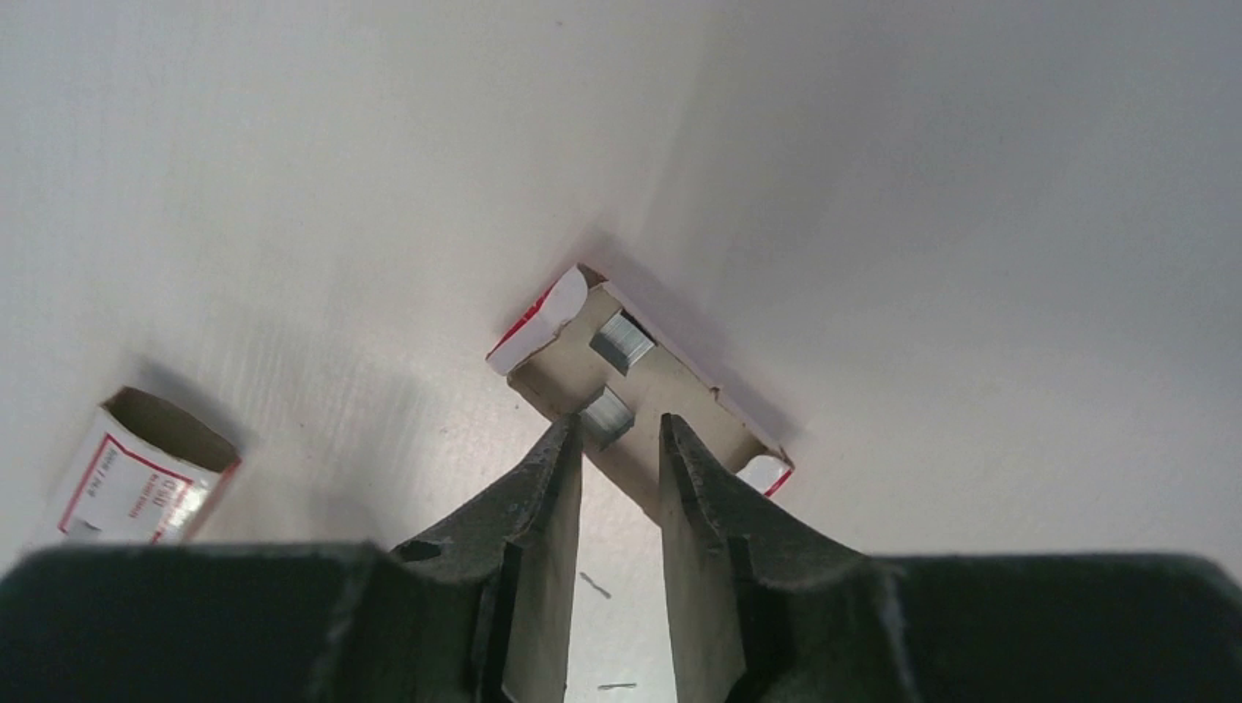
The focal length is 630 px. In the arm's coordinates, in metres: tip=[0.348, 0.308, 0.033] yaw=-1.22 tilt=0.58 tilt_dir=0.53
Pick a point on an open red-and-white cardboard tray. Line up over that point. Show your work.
Open red-and-white cardboard tray: at (689, 393)
Going straight down, the gripper lands at: (628, 390)
Offset right in the picture ≈ 0.016 m
Offset up in the picture ≈ 0.000 m
Picture right, in the arm's axes = (cos(yaw), sin(yaw)) = (cos(-1.22), sin(-1.22)) = (0.344, -0.939)
Picture up, in the arm's axes = (-sin(yaw), cos(yaw)) = (0.939, 0.344)
Move = offset right * picture right + offset up * picture up = 0.016 * (0.344, -0.939) + 0.000 * (0.939, 0.344) = (0.006, -0.015) m
Target = tip + move = (0.348, 0.308) + (0.006, -0.015) = (0.354, 0.293) m
Length of the move = sqrt(0.006^2 + (-0.015)^2) = 0.016 m
Lined up before moving (within 0.02 m)? 0.016 < 0.02, so yes
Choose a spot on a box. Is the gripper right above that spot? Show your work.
Box: at (139, 476)
Going straight down, the gripper lands at: (628, 390)
Offset right in the picture ≈ -0.138 m
Offset up in the picture ≈ -0.025 m
Picture right, in the arm's axes = (cos(yaw), sin(yaw)) = (cos(-1.22), sin(-1.22)) = (0.344, -0.939)
Picture up, in the arm's axes = (-sin(yaw), cos(yaw)) = (0.939, 0.344)
Move = offset right * picture right + offset up * picture up = -0.138 * (0.344, -0.939) + (-0.025) * (0.939, 0.344) = (-0.071, 0.121) m
Target = tip + move = (0.348, 0.308) + (-0.071, 0.121) = (0.277, 0.429) m
Length of the move = sqrt((-0.071)^2 + 0.121^2) = 0.140 m
Lined up (within 0.02 m)? 0.140 >= 0.02, so no
